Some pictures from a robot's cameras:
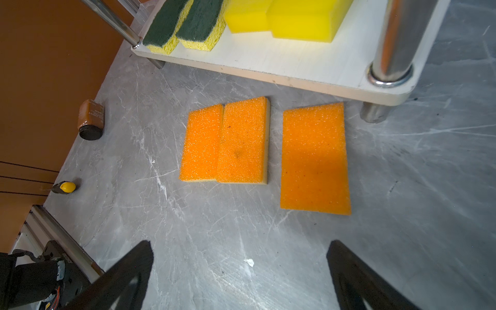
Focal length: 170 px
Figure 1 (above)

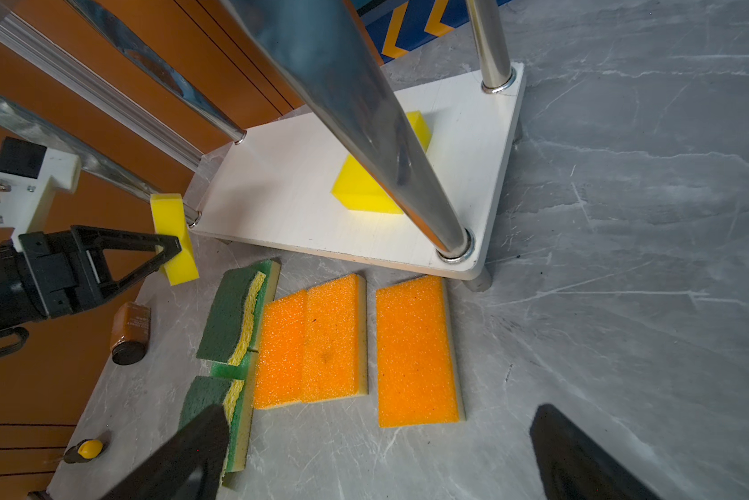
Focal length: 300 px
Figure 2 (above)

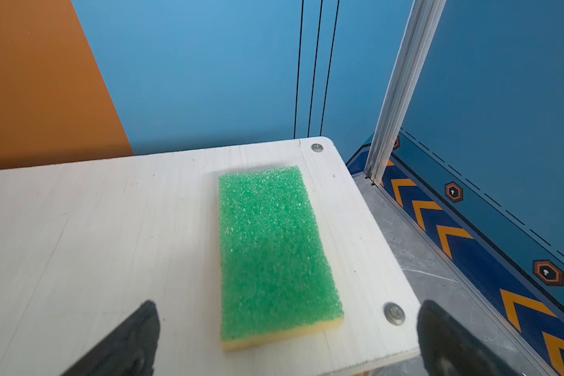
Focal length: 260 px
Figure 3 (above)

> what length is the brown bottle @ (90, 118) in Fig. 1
Around 4.4 inches long.
